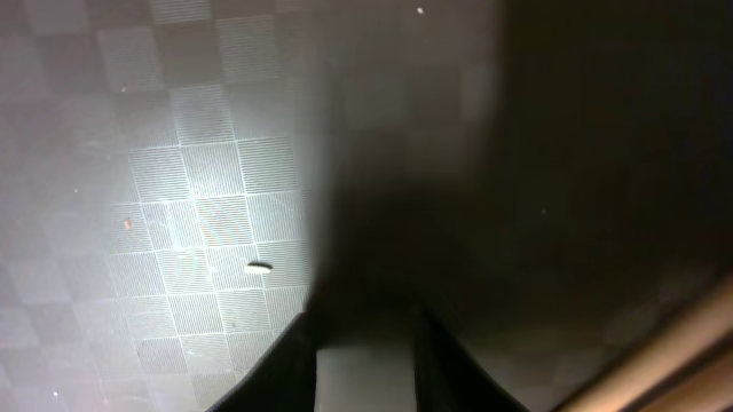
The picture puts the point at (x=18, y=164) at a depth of 8.5 cm.
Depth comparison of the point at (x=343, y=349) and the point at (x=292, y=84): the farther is the point at (x=343, y=349).
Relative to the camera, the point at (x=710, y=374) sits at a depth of 10.4 cm.
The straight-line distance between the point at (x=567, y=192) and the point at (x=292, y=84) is 6.8 cm.
